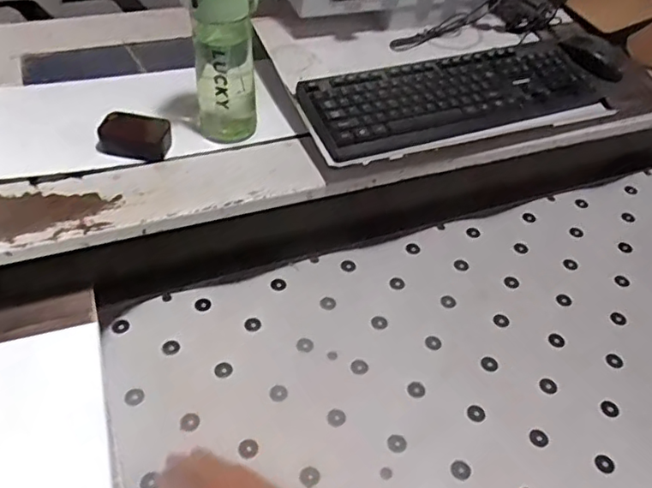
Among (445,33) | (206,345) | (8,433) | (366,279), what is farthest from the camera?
(445,33)

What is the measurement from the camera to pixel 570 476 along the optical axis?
0.614m

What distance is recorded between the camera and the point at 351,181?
745 mm

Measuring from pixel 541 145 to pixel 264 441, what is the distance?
0.556 meters

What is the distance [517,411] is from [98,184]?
21.77 inches

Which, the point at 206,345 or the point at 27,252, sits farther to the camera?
the point at 206,345

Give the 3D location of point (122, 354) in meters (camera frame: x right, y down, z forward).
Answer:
(-0.233, 0.127, 0.672)

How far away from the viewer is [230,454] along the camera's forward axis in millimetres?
610

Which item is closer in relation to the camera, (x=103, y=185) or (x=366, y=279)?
(x=103, y=185)

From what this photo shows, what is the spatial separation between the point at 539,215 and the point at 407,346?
341 mm

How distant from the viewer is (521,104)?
31.97 inches

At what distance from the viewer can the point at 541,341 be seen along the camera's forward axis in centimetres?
73.3

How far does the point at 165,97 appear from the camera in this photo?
0.791m

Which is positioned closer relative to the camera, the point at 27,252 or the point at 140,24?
the point at 27,252

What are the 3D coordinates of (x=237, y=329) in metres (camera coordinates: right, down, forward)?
(-0.107, 0.103, 0.710)

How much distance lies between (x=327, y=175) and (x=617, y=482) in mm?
466

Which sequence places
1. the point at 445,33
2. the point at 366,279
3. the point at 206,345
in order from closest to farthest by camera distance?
the point at 206,345 → the point at 366,279 → the point at 445,33

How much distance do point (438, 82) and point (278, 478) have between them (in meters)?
0.537

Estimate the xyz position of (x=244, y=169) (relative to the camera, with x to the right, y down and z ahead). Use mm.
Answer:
(-102, -94, 733)

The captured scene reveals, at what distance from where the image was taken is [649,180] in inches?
36.14

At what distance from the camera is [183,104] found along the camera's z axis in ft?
2.590

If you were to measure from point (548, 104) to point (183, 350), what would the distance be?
1.956 feet

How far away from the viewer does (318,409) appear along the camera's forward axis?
0.646 meters
